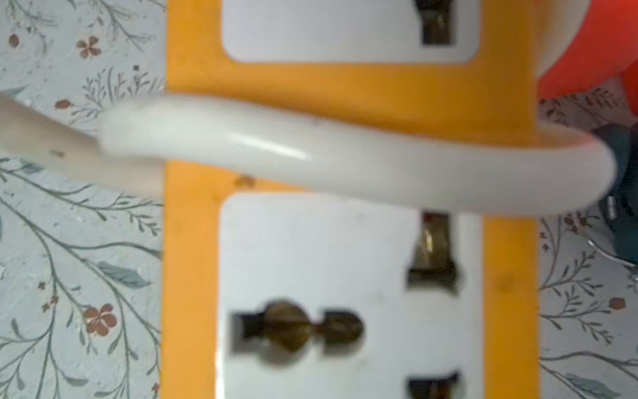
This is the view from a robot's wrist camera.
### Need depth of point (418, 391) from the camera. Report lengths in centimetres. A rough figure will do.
8 centimetres.

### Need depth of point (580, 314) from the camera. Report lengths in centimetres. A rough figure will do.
31 centimetres.

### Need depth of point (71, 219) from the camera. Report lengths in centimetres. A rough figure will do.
30 centimetres.

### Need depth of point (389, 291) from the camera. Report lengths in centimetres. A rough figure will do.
8 centimetres.

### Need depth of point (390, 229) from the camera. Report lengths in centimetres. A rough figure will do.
8 centimetres.

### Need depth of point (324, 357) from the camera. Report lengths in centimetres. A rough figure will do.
8 centimetres.

